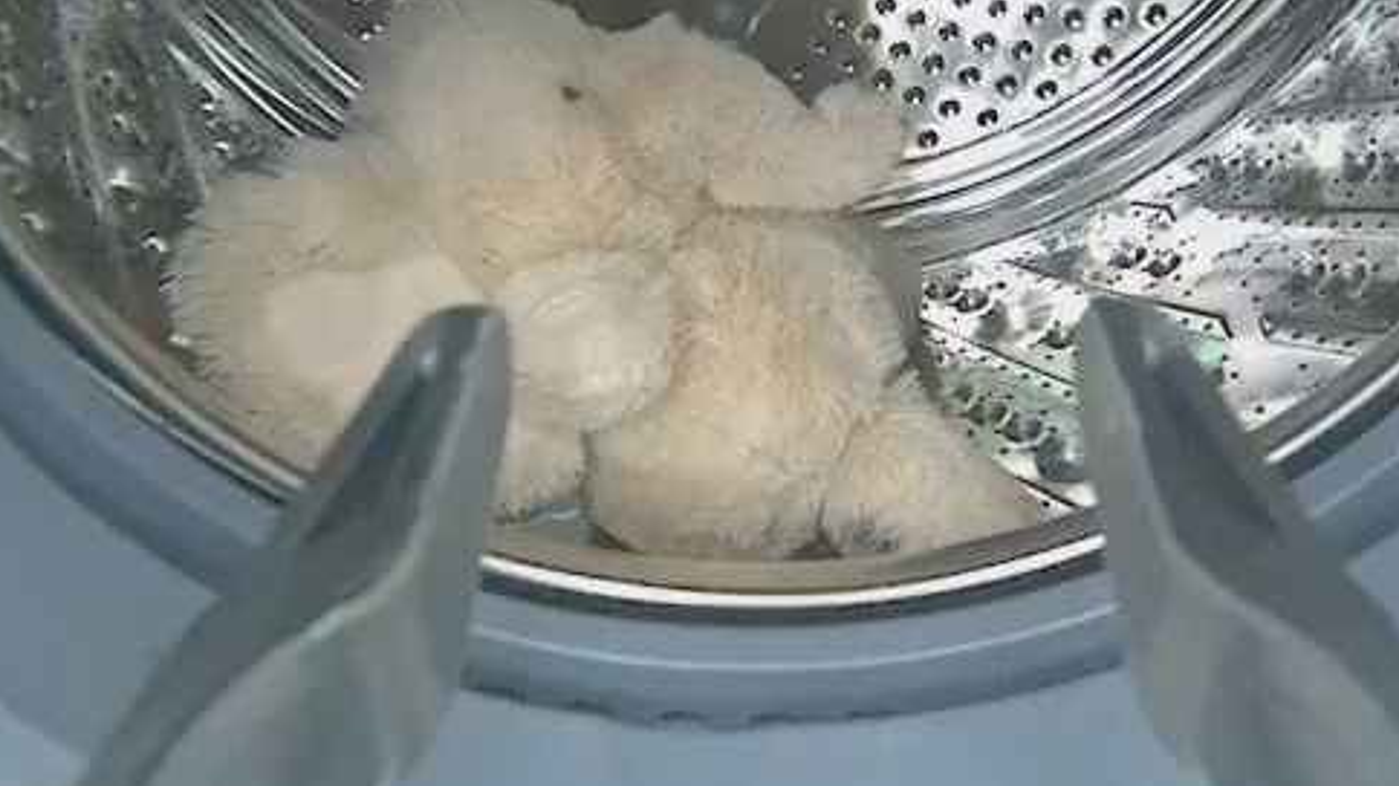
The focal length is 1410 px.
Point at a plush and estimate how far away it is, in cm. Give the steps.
Pixel: (576, 174)
Edges: (577, 499), (697, 31)
Size in pixels = sqrt((697 - 577)^2 + (499 - 31)^2) = 483 px
Actual size ≈ 14.1 cm
Depth = focal length * actual size / size in pixels = 1410 * 14.1 / 483 = 41.2 cm
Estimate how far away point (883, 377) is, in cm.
44.4
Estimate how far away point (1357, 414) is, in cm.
28.2
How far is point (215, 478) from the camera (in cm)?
27.9
